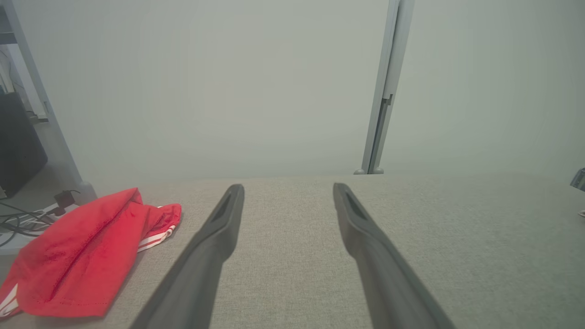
What depth would a depth sensor at the camera report for the point at 536,238? Answer in a sentence.
Answer: Relative to the camera, the point at 536,238 sits at a depth of 31.8 centimetres.
Which is closer to where the photo was taken from, the point at 73,156 or the point at 188,271? Answer in a sentence.
Answer: Looking at the point at 73,156 and the point at 188,271, what sits nearer the lens is the point at 188,271.
Compared to the point at 483,252, how much farther from the lens is the point at 142,26? Answer in a sentence.
Answer: How much farther the point at 142,26 is than the point at 483,252 from the camera: 25.9 centimetres.
Need depth of the point at 217,40 from the camera. Answer in a sentence.
Answer: In camera coordinates, the point at 217,40 has a depth of 59.1 centimetres.
What's the depth of the point at 392,193 in this frame? Answer in a sentence.
Answer: Along the camera's viewing axis, the point at 392,193 is 43.1 centimetres out.
The point at 73,156 from the point at 142,26, distance? Answer in a sentence.
Answer: The straight-line distance between the point at 73,156 and the point at 142,26 is 45.7 centimetres.
